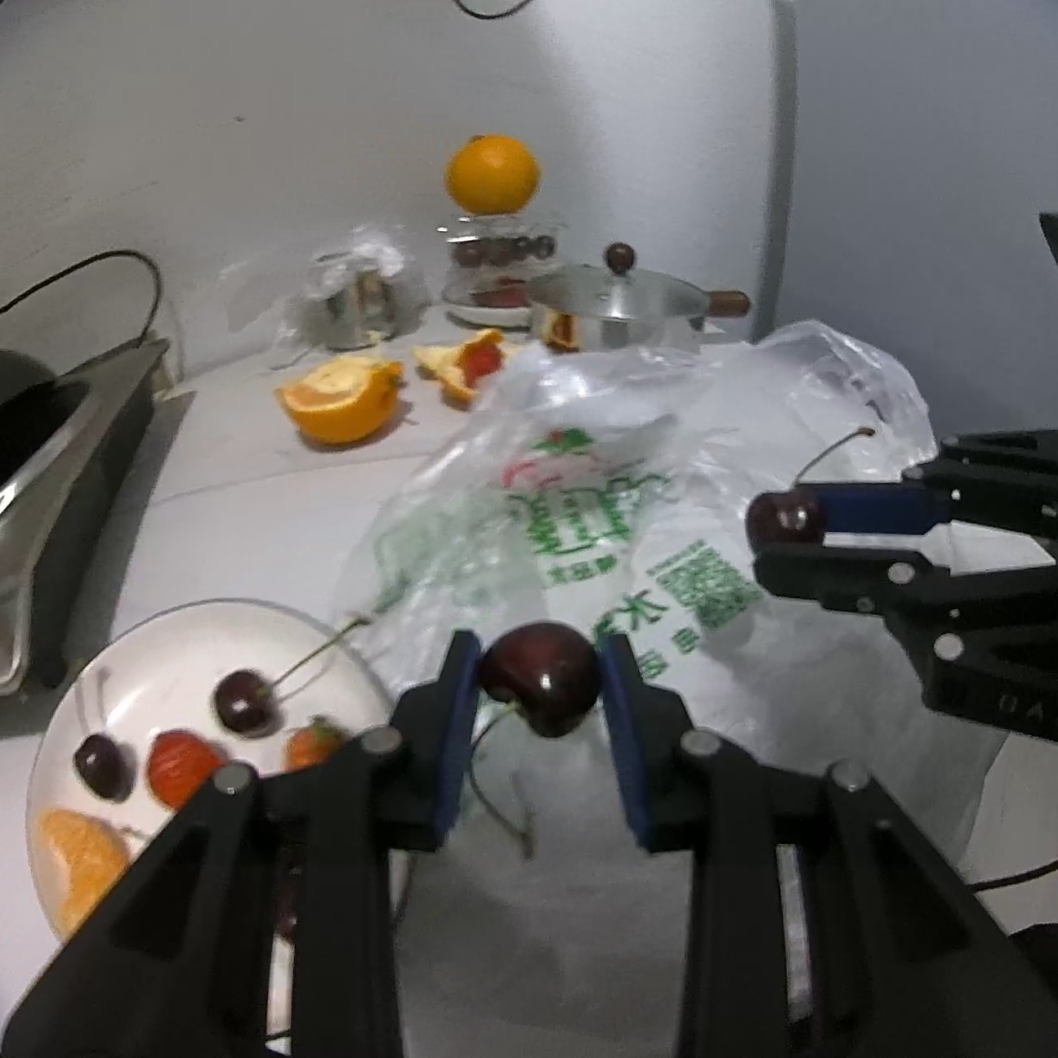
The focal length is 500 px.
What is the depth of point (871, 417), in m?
0.225
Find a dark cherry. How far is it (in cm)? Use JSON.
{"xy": [541, 675], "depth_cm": 10.6}
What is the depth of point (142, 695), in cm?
16.8
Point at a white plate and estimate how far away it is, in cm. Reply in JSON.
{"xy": [157, 642], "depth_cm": 17.7}
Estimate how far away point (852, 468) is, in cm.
23.8
